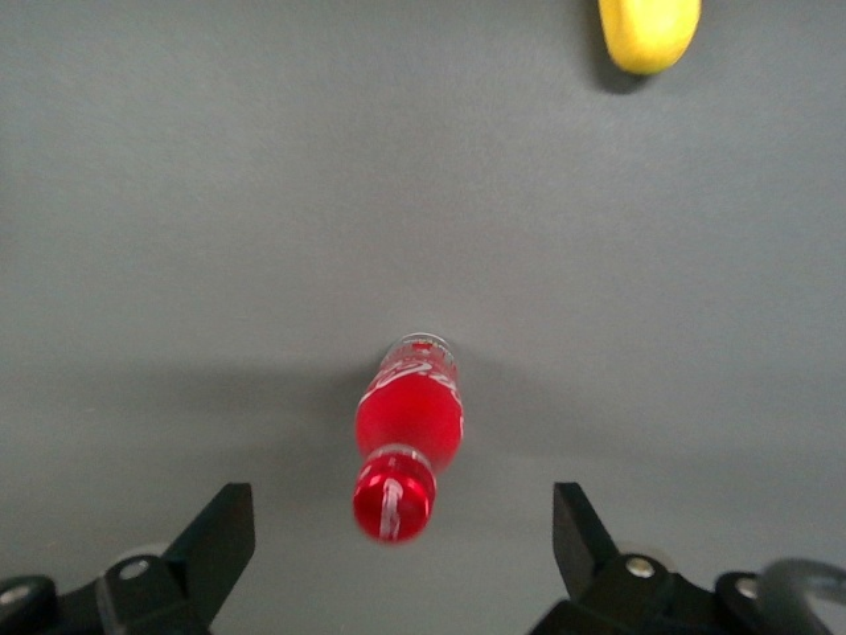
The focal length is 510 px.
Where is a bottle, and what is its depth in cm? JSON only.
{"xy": [410, 417], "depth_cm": 20.9}
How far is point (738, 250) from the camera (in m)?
0.333
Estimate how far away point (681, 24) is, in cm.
27.6
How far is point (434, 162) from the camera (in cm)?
32.9
